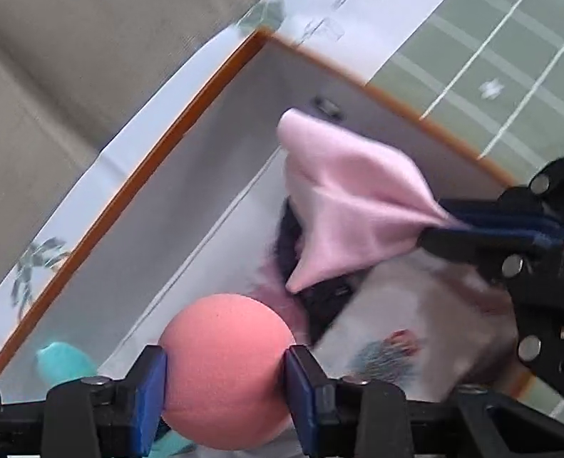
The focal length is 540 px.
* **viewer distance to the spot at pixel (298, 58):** 10.3 inches
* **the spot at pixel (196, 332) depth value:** 5.6 inches
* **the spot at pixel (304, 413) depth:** 4.3 inches
